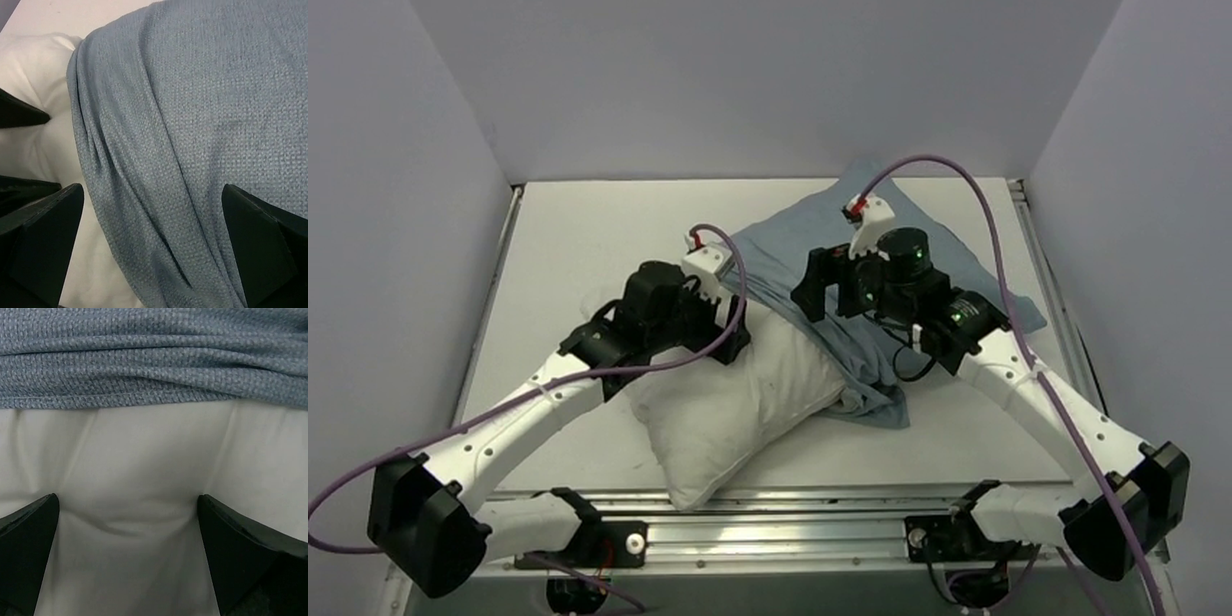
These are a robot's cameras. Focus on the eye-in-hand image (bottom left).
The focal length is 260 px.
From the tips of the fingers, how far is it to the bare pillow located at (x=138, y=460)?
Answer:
~0.024 m
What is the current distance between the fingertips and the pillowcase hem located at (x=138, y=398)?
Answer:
~0.057 m
